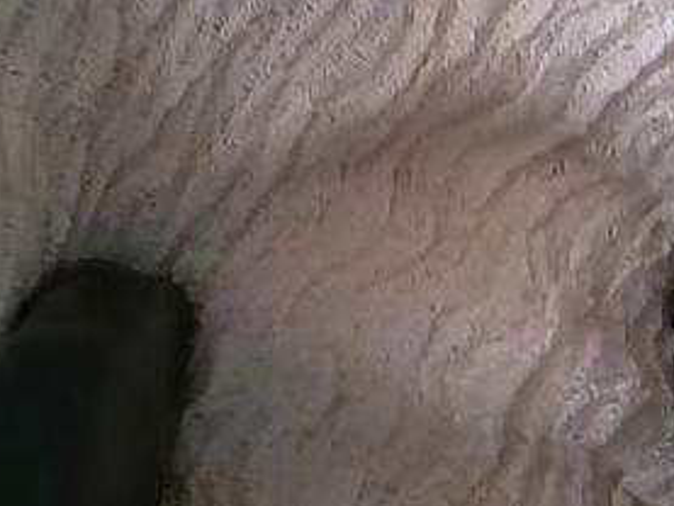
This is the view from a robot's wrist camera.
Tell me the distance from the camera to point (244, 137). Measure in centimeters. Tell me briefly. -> Point (244, 137) appears at a camera distance of 8.5 cm.
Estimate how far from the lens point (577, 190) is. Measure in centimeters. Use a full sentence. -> From the viewpoint of this photo, point (577, 190) is 8.7 cm away.
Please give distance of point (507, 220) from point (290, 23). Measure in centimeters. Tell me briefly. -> Point (507, 220) and point (290, 23) are 2.6 cm apart.
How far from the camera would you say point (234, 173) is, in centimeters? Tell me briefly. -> By my estimate, point (234, 173) is 8.6 cm from the camera.
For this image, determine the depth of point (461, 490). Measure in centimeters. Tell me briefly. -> Measured from the camera, point (461, 490) is 9.1 cm away.
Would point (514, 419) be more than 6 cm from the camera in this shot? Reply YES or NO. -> YES
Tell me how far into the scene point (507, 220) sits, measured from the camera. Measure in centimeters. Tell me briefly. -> Point (507, 220) appears at a camera distance of 8.7 cm.
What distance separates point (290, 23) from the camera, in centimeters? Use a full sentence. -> In this image, the depth of point (290, 23) is roughly 8.0 cm.
